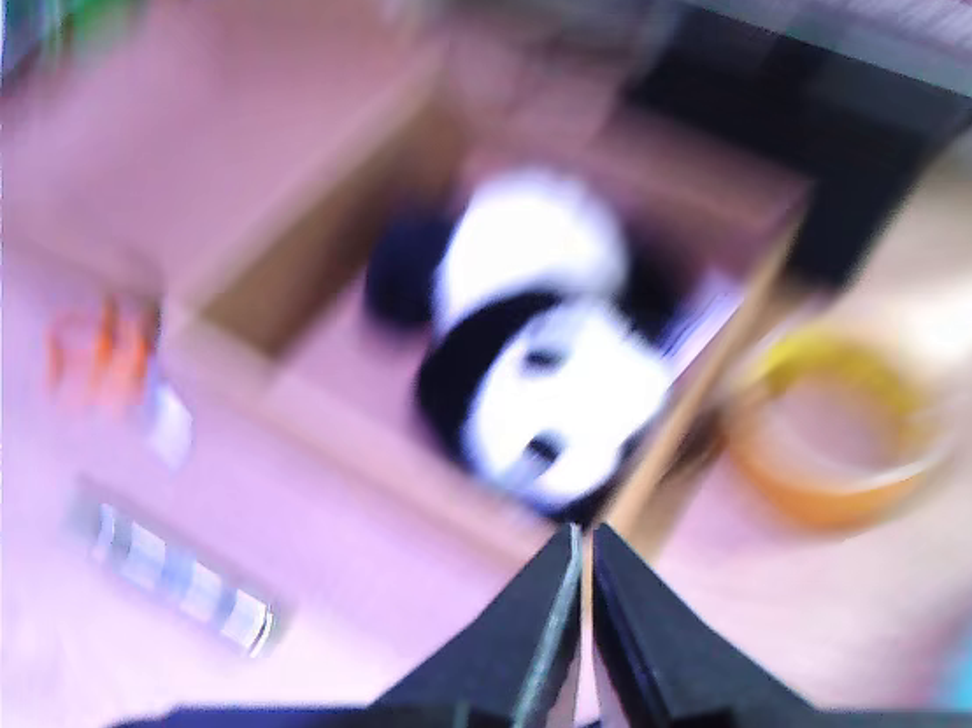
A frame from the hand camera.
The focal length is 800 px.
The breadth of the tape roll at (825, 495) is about 85 mm.
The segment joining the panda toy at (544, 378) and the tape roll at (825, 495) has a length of 126 mm.
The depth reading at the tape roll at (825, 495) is 330 mm.
